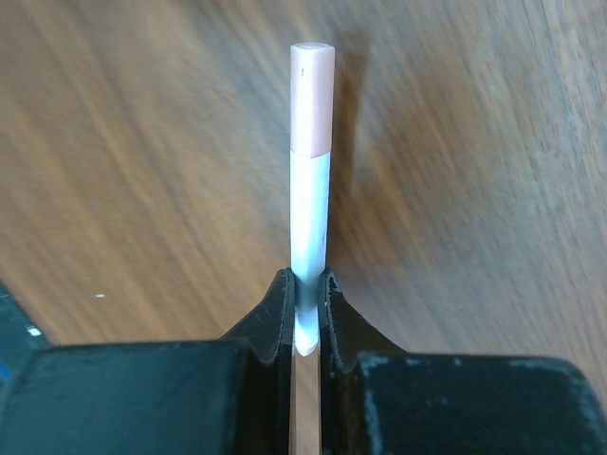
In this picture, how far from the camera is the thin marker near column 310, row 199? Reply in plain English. Roughly 4.7in from the viewpoint.
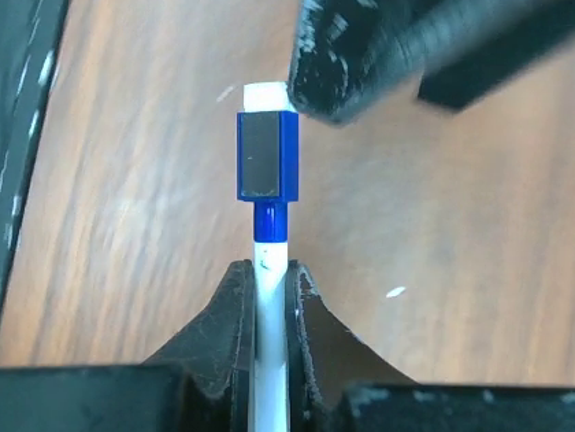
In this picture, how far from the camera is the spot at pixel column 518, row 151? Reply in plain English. Roughly 9.2in from the viewpoint.
